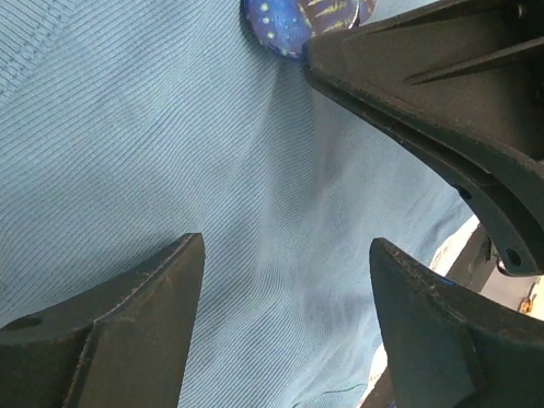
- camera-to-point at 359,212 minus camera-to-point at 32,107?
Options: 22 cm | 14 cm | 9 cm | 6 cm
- 14 cm
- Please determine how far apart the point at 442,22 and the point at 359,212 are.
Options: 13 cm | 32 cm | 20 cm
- 13 cm
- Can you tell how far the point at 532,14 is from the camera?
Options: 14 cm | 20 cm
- 14 cm
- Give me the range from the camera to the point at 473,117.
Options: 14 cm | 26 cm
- 14 cm
